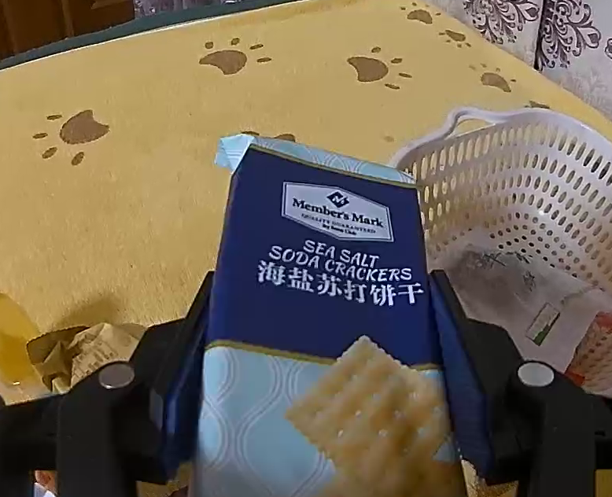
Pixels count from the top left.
I need the depth offset of the point at <312, 143> relative to the yellow jelly cup located at <4, 331>, please. In cm, please. 15.3 cm
depth from camera for the point at <91, 479>
In cm, please. 5.8 cm
Checking: how far is the point at <395, 407> from my camera right now in cm? 8.8 cm
What's the camera depth reading for the point at <341, 483> in cm? 7.6 cm
